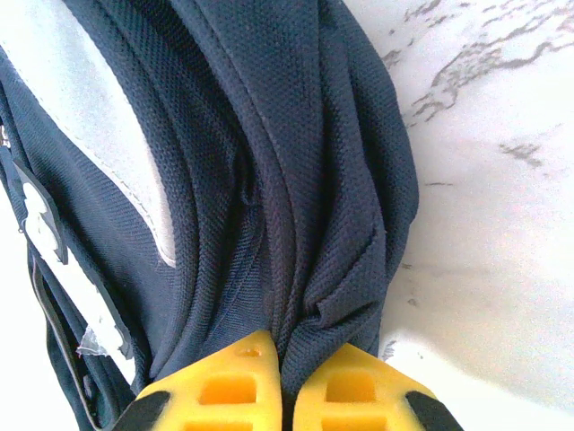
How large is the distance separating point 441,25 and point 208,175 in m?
0.059

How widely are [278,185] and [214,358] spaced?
0.132 feet

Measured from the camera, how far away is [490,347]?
8.0 cm

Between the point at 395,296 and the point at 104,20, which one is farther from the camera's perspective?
the point at 395,296

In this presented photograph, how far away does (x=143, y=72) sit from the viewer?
72mm

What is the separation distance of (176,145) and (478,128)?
6.4cm

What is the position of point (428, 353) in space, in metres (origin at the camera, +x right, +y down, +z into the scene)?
(0.038, 0.037, 0.094)

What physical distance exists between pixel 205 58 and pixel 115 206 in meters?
0.058

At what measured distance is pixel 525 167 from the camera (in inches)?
2.62

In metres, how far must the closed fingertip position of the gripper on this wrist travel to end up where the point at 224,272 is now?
0.027

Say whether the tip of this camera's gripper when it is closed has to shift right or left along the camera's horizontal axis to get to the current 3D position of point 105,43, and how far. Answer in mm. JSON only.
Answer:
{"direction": "left", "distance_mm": 39}

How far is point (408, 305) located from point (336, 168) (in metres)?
0.048

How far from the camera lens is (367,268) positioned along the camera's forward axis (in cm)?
7.2

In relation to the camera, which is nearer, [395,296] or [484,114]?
[484,114]

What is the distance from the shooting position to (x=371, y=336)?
0.093 m

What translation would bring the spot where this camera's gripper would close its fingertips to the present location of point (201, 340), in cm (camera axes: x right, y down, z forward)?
(-2.9, 0.5, 1.8)

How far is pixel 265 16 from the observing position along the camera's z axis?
0.062 m

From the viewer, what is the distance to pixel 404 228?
8.1 cm

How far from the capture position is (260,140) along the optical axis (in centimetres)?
6.8

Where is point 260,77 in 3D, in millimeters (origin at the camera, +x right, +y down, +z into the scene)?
(-5, -25, 64)

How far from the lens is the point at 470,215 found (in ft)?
0.251

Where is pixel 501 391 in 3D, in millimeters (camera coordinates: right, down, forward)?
(50, 41, 81)

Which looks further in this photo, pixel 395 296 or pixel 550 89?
pixel 395 296

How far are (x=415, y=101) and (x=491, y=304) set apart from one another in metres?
0.049
